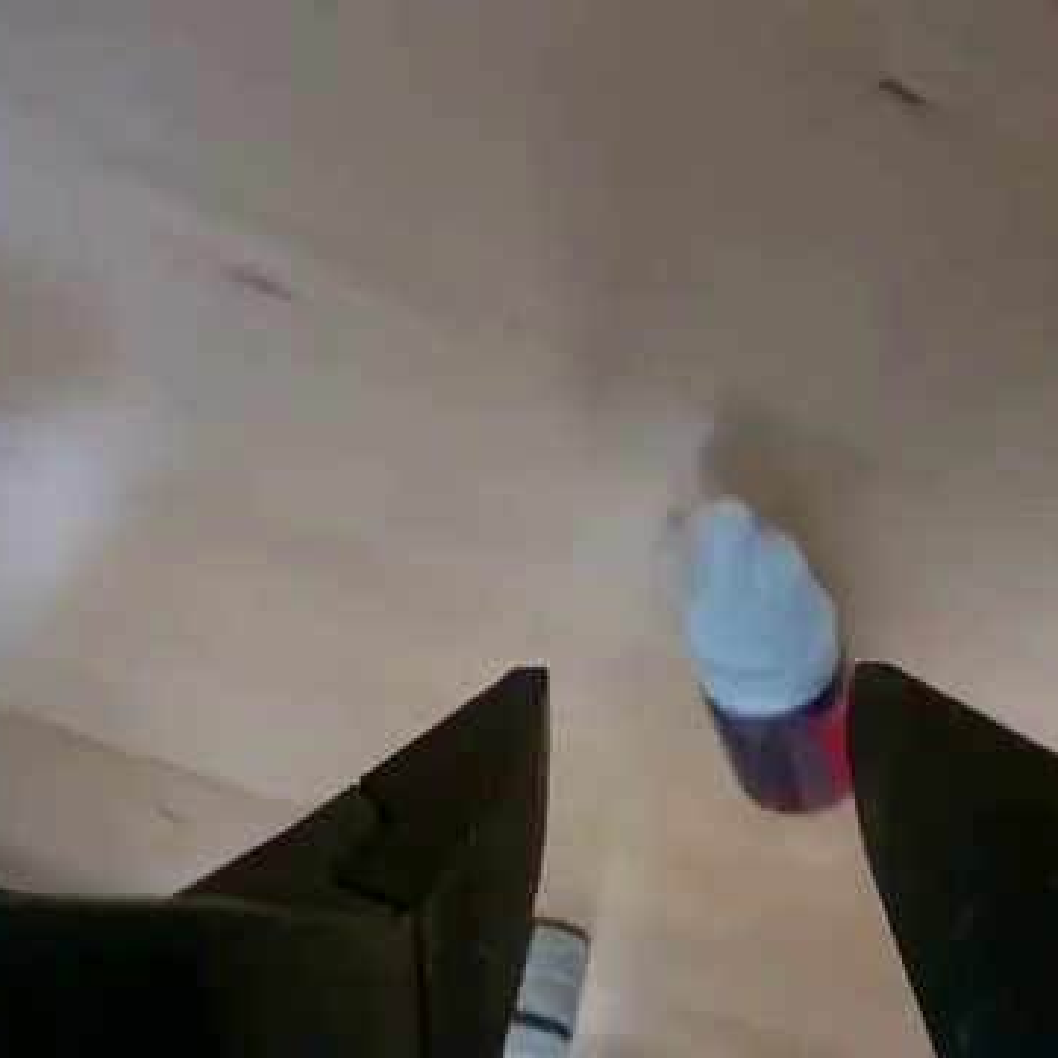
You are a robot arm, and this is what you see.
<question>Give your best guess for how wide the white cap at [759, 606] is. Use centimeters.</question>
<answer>1.8</answer>
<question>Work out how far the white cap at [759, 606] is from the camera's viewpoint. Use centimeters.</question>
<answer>11.3</answer>
